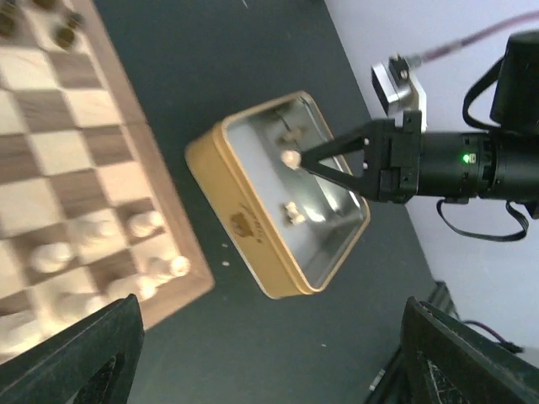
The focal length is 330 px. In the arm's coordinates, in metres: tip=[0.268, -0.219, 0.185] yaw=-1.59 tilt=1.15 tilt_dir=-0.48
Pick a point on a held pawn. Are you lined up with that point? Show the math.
Held pawn: pixel (290, 157)
Going straight down, the gripper lands at: (76, 350)
Error right in the picture ≈ 0.120 m
Error up in the picture ≈ 0.173 m
Picture right, in the arm's axes = (cos(yaw), sin(yaw)) = (cos(-1.59), sin(-1.59)) = (-0.019, -1.000)
Picture up, in the arm's axes = (-sin(yaw), cos(yaw)) = (1.000, -0.019)
Move = error right · picture right + error up · picture up = 0.120 · (-0.019, -1.000) + 0.173 · (1.000, -0.019) = (0.171, -0.123) m
New position = tip + move = (0.268, -0.219) + (0.171, -0.123) = (0.439, -0.342) m
Distance to move = √(0.171² + (-0.123)²) = 0.211 m
Lined up (within 0.02 m)? 0.211 ≥ 0.02, so no
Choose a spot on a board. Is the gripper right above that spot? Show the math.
Board: pixel (50, 168)
Going straight down, the gripper lands at: (76, 350)
Error right in the picture ≈ -0.052 m
Error up in the picture ≈ 0.100 m
Picture right, in the arm's axes = (cos(yaw), sin(yaw)) = (cos(-1.59), sin(-1.59)) = (-0.019, -1.000)
Picture up, in the arm's axes = (-sin(yaw), cos(yaw)) = (1.000, -0.019)
Move = error right · picture right + error up · picture up = -0.052 · (-0.019, -1.000) + 0.100 · (1.000, -0.019) = (0.101, 0.050) m
New position = tip + move = (0.268, -0.219) + (0.101, 0.050) = (0.369, -0.169) m
Distance to move = √(0.101² + 0.050²) = 0.113 m
Lined up (within 0.02 m)? 0.113 ≥ 0.02, so no
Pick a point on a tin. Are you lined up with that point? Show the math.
Tin: pixel (244, 227)
Going straight down, the gripper lands at: (76, 350)
Error right in the picture ≈ 0.110 m
Error up in the picture ≈ 0.114 m
Picture right, in the arm's axes = (cos(yaw), sin(yaw)) = (cos(-1.59), sin(-1.59)) = (-0.019, -1.000)
Picture up, in the arm's axes = (-sin(yaw), cos(yaw)) = (1.000, -0.019)
Move = error right · picture right + error up · picture up = 0.110 · (-0.019, -1.000) + 0.114 · (1.000, -0.019) = (0.112, -0.112) m
New position = tip + move = (0.268, -0.219) + (0.112, -0.112) = (0.380, -0.331) m
Distance to move = √(0.112² + (-0.112)²) = 0.158 m
Lined up (within 0.02 m)? 0.158 ≥ 0.02, so no
